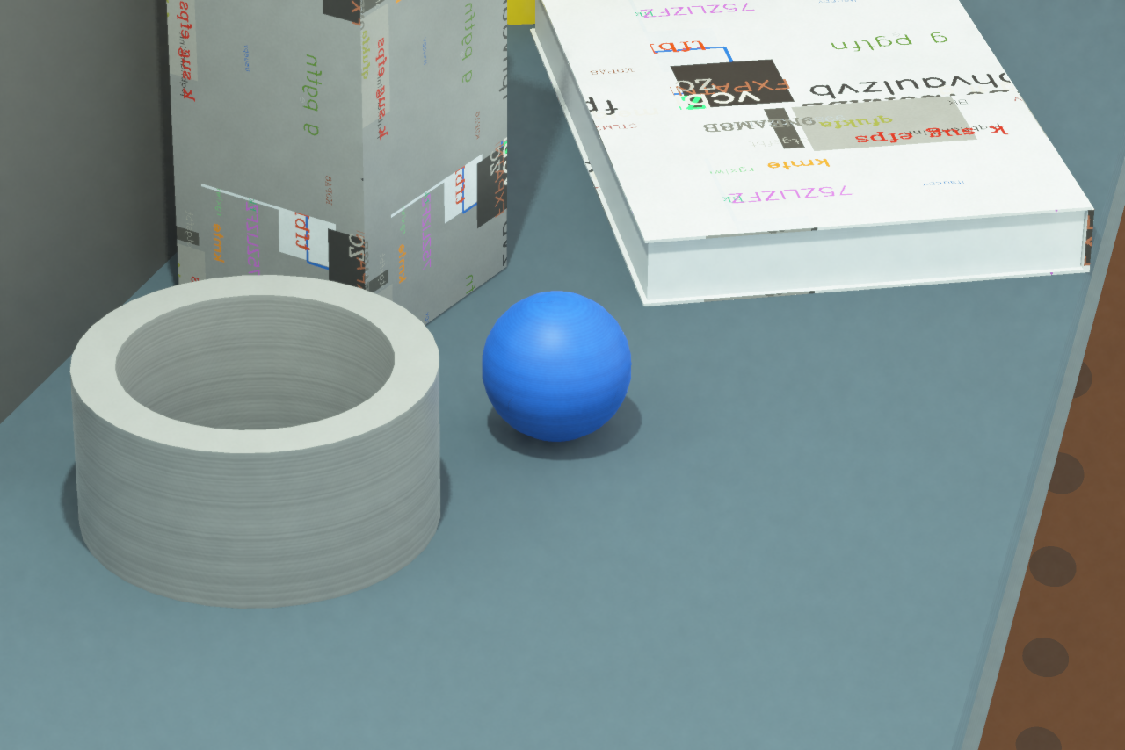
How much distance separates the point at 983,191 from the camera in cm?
124.4

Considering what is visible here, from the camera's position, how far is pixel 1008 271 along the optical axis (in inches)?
48.98

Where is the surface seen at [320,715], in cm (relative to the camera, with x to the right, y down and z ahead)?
(-6.2, 8.7, 103.0)

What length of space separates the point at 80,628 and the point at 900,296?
29.9cm

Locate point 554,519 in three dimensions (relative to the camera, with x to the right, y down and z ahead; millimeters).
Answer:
(-2, 40, 1116)

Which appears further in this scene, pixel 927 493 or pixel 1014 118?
pixel 1014 118

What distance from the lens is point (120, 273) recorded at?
1218 millimetres

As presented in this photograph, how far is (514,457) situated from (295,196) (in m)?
0.104

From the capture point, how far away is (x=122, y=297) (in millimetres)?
1222

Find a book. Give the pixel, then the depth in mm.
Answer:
(808, 147), 1271 mm

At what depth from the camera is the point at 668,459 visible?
1.145 meters

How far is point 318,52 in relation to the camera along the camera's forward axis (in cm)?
114.8

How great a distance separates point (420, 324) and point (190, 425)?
0.269ft

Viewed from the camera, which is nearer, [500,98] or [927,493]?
[927,493]

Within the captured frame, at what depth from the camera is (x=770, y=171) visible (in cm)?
125.5

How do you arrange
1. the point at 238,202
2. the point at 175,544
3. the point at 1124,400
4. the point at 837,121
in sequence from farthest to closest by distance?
the point at 1124,400 → the point at 837,121 → the point at 238,202 → the point at 175,544

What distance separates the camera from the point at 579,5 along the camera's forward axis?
4.479 ft

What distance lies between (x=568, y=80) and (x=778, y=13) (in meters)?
0.078
